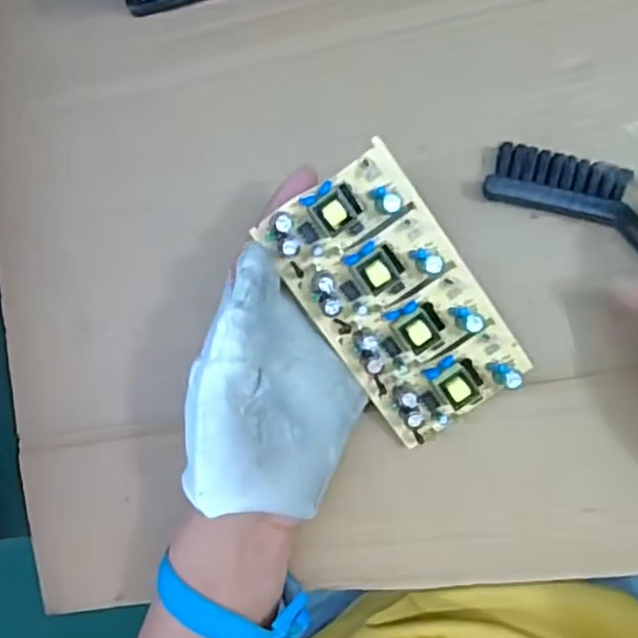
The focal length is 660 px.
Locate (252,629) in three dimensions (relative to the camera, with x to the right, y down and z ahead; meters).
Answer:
(-0.033, 0.150, 0.312)

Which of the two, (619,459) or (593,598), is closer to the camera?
(619,459)

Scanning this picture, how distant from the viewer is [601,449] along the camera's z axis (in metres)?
0.351

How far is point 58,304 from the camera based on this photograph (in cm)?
36.2

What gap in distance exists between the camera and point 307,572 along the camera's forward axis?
34.8 centimetres

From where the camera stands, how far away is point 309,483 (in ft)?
1.024

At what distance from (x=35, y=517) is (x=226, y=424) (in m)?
0.160

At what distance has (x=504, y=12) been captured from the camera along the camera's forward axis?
0.365m

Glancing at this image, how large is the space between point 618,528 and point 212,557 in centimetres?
20.4

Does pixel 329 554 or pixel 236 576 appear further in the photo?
pixel 329 554

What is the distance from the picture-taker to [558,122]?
0.358m

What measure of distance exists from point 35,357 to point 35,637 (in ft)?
5.804

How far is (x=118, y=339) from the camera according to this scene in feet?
1.181

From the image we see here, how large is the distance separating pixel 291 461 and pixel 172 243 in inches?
5.47

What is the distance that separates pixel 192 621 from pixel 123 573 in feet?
0.255

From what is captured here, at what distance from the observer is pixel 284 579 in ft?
1.126

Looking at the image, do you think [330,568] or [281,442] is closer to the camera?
[281,442]

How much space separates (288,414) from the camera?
0.311 metres

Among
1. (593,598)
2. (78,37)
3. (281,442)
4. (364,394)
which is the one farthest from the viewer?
(593,598)

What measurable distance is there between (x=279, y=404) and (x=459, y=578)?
147mm

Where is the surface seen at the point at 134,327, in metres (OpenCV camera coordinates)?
(-0.104, 0.005, 0.359)

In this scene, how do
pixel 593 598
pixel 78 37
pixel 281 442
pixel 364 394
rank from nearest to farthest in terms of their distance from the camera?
1. pixel 281 442
2. pixel 364 394
3. pixel 78 37
4. pixel 593 598

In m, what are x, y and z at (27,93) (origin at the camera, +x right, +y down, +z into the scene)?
(-0.165, -0.127, 0.362)
